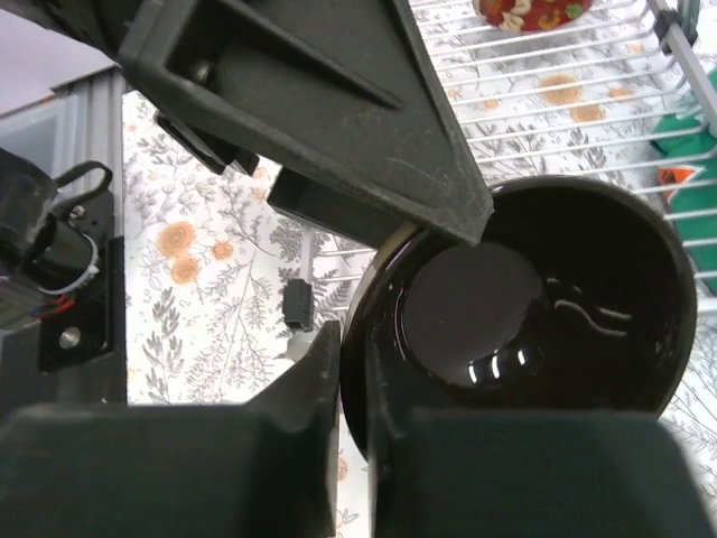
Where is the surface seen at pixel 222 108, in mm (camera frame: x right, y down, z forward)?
(-29, -35, 92)

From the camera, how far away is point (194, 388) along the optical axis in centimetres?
35.4

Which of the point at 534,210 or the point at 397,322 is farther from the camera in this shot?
the point at 397,322

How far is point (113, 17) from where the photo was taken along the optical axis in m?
0.14

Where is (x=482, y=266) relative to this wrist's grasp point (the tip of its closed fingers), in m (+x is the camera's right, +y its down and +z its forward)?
(0.048, -0.022, 0.017)

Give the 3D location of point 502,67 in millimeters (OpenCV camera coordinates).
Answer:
(149, -214, 454)

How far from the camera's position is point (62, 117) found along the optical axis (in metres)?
0.56

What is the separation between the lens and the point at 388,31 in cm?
10.2

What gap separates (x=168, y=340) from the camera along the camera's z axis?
14.93 inches

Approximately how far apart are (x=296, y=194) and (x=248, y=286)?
0.22 metres

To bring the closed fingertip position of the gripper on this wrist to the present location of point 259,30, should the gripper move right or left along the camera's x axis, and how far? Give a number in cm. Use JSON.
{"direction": "left", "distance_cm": 2.0}

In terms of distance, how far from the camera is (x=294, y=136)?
3.99 inches

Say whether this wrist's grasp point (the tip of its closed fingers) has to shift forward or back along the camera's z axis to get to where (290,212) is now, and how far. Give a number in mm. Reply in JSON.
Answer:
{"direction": "forward", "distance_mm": 36}

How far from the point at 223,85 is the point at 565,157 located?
364 mm

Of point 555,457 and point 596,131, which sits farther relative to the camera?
point 596,131

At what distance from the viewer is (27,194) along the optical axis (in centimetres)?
33.5

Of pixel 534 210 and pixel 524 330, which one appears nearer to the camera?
pixel 534 210

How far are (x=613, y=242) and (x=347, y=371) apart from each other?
9.4 cm

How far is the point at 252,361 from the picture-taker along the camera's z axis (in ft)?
1.17

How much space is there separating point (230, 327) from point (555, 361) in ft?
0.91

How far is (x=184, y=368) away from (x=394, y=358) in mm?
306

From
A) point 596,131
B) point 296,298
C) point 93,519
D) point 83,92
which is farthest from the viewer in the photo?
point 83,92

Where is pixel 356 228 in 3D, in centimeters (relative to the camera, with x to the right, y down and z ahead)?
(-0.1, -1.9, 18.0)

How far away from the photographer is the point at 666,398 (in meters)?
0.14

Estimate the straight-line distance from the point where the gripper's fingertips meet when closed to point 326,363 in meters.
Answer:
0.05

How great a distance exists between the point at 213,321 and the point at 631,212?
33.1 cm

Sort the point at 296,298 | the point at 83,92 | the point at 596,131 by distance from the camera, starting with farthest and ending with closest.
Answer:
the point at 83,92 → the point at 596,131 → the point at 296,298
